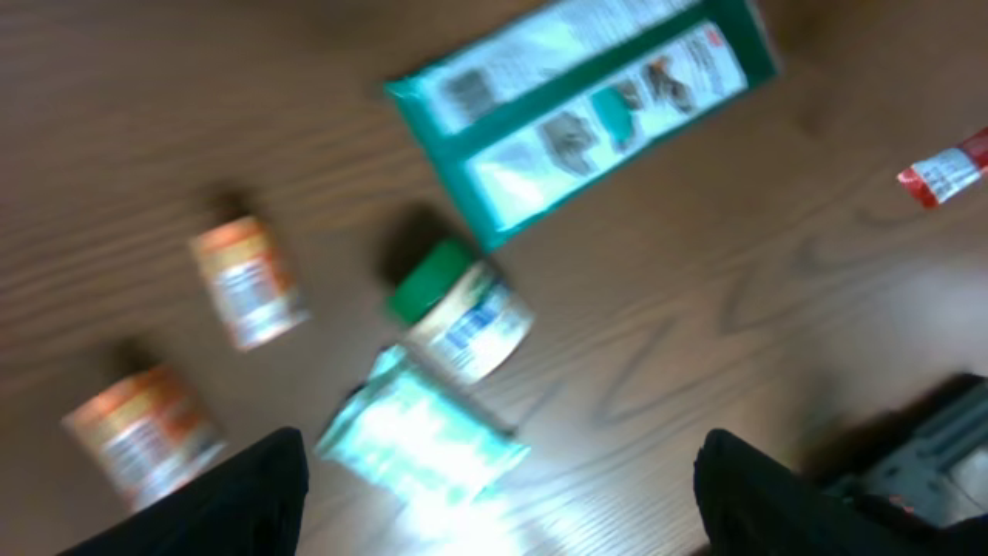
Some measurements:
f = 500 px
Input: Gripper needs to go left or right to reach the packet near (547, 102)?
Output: Right
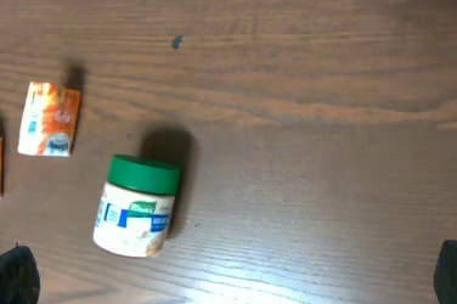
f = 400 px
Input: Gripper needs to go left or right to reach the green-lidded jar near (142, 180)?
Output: Left
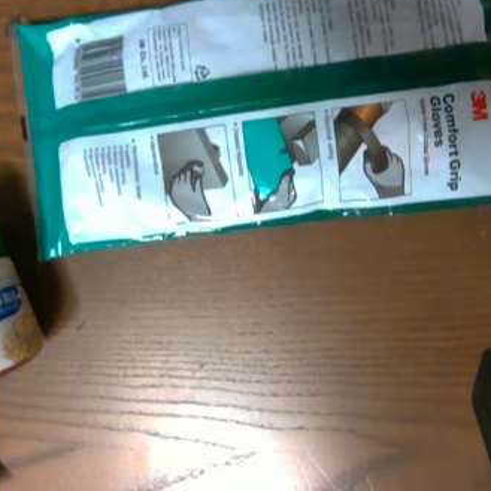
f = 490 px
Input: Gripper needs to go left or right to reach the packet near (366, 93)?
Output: Right
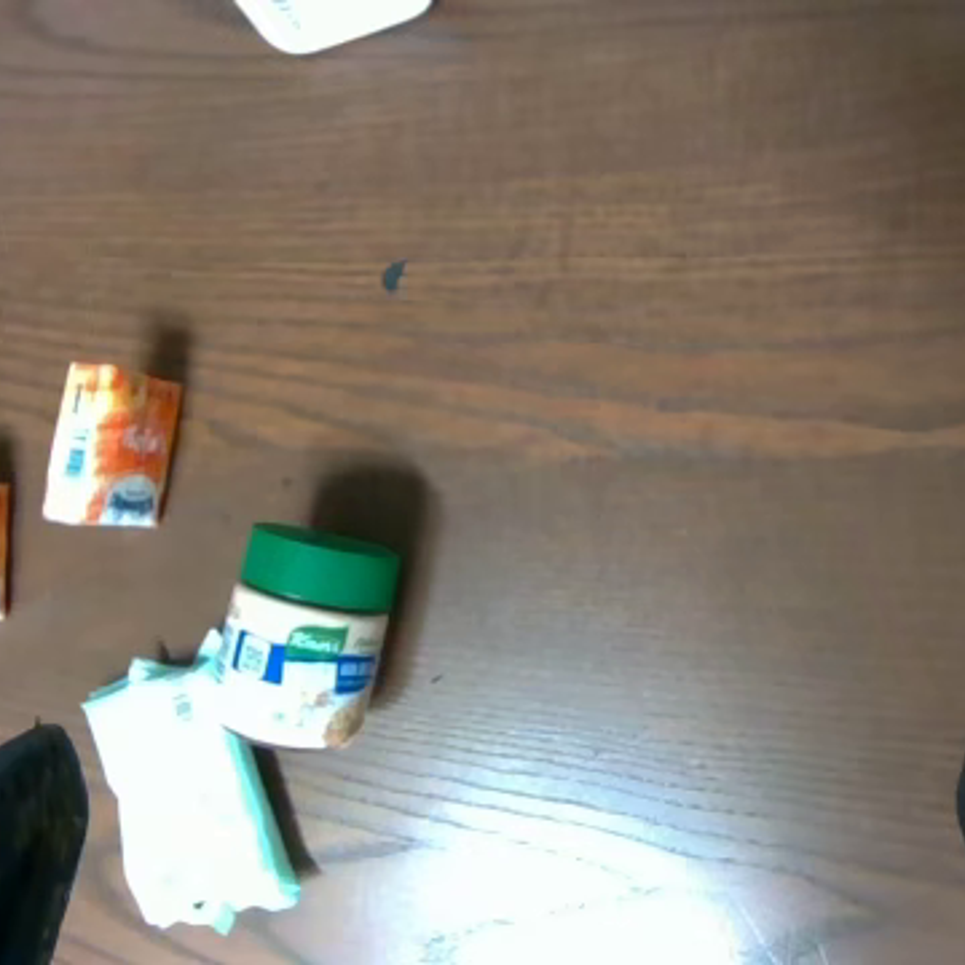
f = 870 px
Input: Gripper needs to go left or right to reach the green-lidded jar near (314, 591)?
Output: Left
